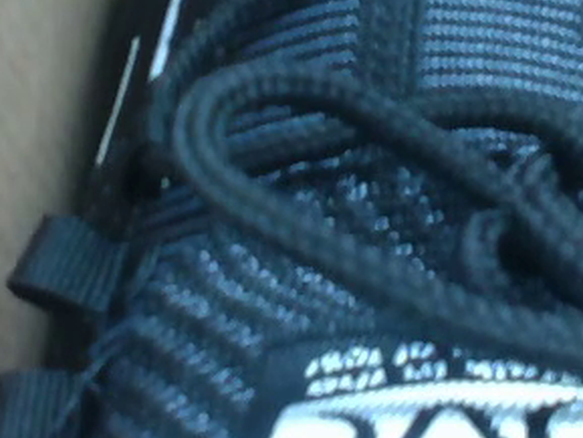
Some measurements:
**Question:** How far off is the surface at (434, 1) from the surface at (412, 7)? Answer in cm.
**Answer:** about 0.3 centimetres

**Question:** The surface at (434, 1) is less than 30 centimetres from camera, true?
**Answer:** yes

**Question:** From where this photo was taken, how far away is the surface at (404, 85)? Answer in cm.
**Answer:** about 15.1 centimetres

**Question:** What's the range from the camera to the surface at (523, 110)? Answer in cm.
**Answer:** about 14.3 centimetres

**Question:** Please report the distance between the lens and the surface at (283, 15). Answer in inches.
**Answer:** about 6.4 inches

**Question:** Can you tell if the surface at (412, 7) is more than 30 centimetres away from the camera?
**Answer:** no

